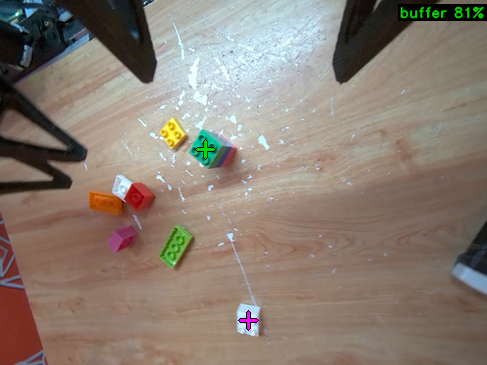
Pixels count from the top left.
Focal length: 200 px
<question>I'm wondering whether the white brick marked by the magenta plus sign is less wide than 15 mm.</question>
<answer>no</answer>
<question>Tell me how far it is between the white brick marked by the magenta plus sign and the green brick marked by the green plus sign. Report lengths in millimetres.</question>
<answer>236 mm</answer>
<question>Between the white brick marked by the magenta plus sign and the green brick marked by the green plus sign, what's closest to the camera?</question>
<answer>the green brick</answer>
